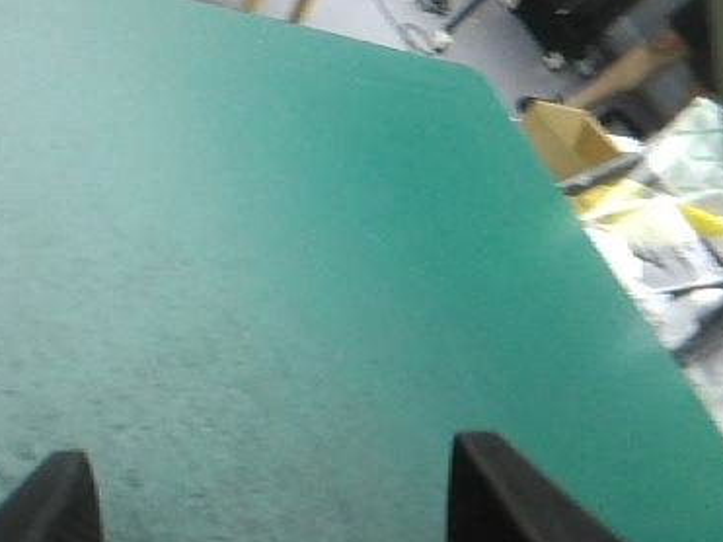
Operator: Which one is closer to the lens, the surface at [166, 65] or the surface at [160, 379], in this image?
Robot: surface at [160, 379]
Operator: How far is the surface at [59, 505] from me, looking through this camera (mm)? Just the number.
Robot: 98
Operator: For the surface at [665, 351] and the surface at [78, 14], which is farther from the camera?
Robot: surface at [665, 351]
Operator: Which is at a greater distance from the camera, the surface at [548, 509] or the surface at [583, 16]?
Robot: surface at [583, 16]
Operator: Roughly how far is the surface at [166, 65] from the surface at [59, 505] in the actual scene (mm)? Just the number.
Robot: 534
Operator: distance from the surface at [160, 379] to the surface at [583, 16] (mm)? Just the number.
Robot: 4275
